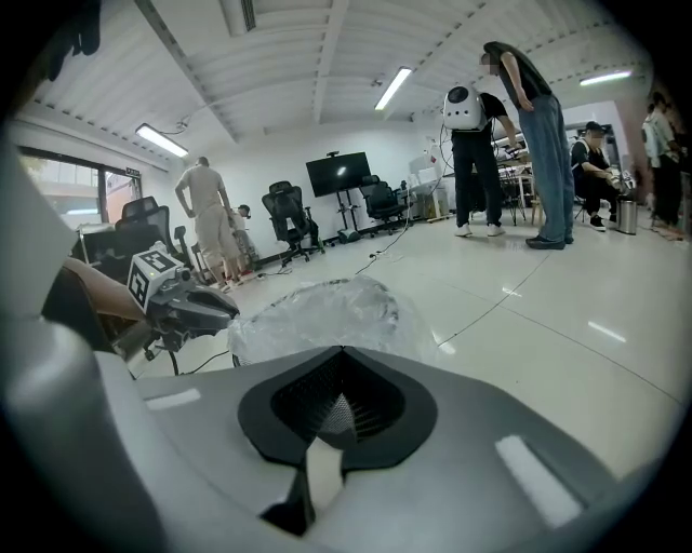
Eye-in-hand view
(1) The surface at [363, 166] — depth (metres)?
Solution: 2.92
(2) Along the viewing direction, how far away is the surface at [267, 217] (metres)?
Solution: 3.12
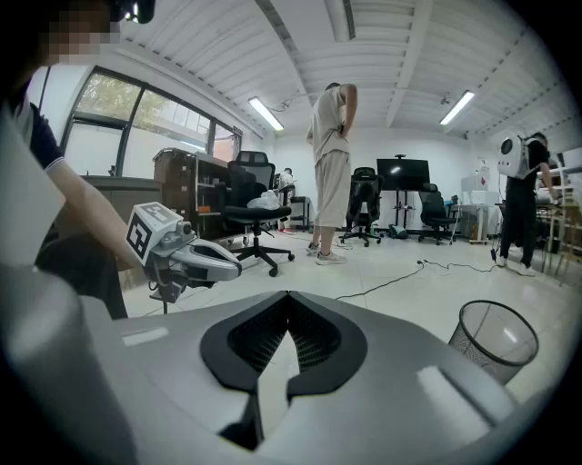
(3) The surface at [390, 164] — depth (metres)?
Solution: 2.42
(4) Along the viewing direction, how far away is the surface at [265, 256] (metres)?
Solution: 1.12
